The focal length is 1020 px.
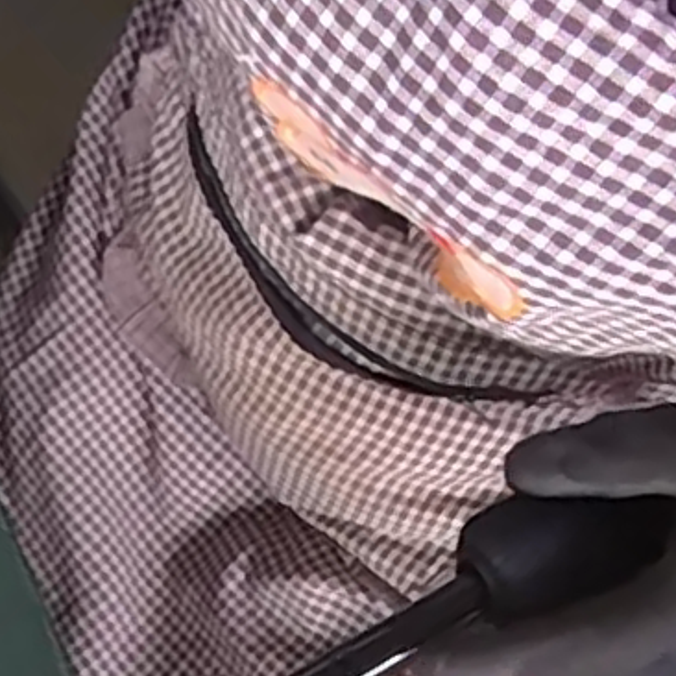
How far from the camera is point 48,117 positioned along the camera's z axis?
1.142 metres

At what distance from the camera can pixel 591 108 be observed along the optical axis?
0.731 feet

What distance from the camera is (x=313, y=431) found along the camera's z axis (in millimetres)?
451

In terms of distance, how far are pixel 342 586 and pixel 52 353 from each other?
0.196m

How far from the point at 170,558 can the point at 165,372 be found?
0.333ft

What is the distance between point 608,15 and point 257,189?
201 mm

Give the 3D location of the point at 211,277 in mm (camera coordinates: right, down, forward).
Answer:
(-55, -26, 451)

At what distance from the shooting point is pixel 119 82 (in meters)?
0.541

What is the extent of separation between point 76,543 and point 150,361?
10.6cm

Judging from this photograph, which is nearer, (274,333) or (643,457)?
(643,457)

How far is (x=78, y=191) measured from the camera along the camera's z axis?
54.7 cm

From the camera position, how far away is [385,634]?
0.978 feet

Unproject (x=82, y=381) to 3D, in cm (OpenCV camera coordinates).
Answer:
(-13.7, 2.3, 54.7)

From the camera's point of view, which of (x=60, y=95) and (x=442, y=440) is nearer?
(x=442, y=440)

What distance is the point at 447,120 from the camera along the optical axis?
0.238m

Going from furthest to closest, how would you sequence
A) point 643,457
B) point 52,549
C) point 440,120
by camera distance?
point 52,549 > point 643,457 > point 440,120

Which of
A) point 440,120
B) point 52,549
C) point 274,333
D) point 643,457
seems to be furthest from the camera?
point 52,549

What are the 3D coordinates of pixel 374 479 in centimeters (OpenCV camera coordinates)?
(1.6, 6.3, 45.3)

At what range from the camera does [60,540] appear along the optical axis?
540mm

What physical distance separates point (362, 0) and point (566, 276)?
0.266 feet

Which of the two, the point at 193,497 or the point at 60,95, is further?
the point at 60,95

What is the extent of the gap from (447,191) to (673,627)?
0.426 feet

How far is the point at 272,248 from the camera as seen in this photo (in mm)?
401
